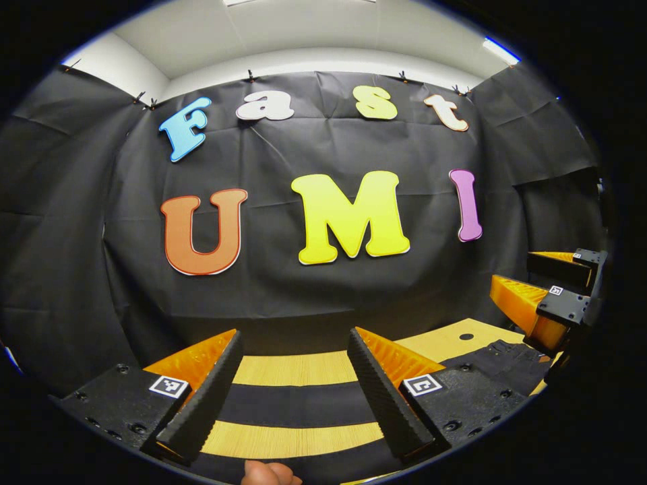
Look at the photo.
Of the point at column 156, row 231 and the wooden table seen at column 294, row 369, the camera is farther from the point at column 156, row 231.
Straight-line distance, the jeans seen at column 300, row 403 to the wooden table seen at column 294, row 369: 17.0 centimeters.
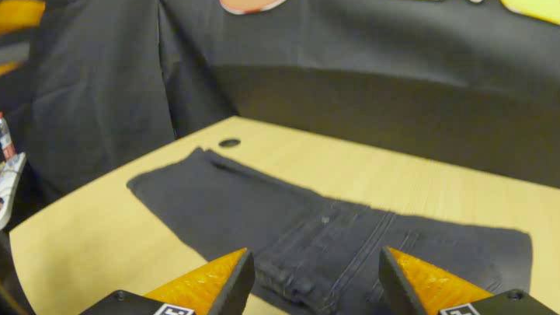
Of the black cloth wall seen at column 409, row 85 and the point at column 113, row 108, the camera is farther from the point at column 113, row 108.
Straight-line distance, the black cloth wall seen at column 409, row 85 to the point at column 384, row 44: 10.2 centimeters.
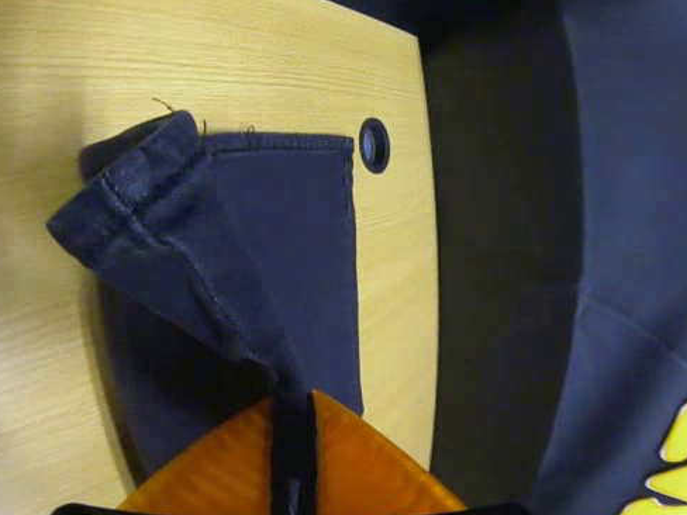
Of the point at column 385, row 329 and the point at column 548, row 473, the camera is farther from the point at column 548, row 473.
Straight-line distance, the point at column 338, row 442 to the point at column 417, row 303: 38.1 centimeters.
